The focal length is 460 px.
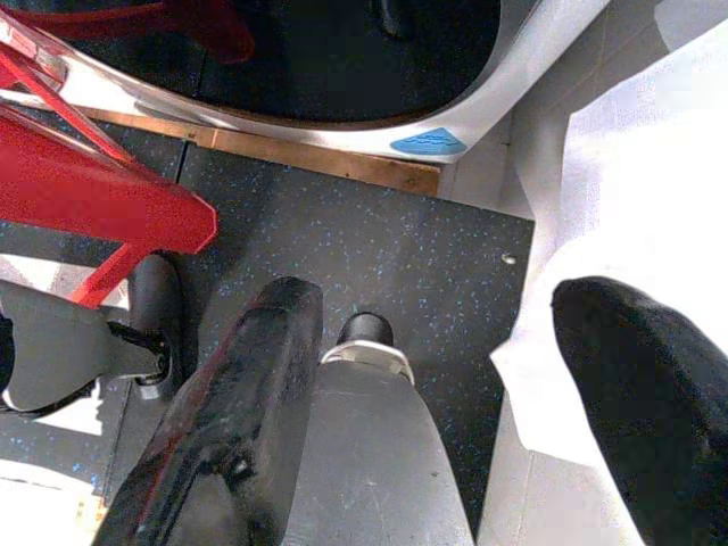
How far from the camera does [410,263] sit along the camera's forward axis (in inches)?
24.90

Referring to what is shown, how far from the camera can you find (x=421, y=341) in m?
0.63

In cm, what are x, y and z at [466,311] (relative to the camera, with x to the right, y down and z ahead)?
(14.0, 5.8, 63.1)

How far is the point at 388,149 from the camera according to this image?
26.21 inches

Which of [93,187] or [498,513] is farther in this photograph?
[498,513]

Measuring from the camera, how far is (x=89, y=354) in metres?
0.41

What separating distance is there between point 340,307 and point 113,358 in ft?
0.92

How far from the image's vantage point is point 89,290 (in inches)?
19.48

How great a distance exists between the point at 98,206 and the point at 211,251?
21.0 centimetres

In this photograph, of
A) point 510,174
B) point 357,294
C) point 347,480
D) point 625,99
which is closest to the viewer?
point 347,480

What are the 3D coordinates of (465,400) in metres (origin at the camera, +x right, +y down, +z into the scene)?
(0.139, 0.181, 0.629)

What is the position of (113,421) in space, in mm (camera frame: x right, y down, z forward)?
(-349, 212, 633)

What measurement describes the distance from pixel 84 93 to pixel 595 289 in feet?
2.78

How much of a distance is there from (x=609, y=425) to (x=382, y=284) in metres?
0.55

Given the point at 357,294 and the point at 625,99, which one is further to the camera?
the point at 357,294

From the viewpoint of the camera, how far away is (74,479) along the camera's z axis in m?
0.63

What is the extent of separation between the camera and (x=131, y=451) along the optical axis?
63.0 cm

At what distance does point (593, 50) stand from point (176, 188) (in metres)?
0.55

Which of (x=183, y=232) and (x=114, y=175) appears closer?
(x=114, y=175)

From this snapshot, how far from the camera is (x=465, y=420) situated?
62.8 centimetres

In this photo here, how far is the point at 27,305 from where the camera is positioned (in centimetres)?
34.2

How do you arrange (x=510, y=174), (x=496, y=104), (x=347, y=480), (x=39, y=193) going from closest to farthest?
(x=347, y=480) → (x=39, y=193) → (x=496, y=104) → (x=510, y=174)
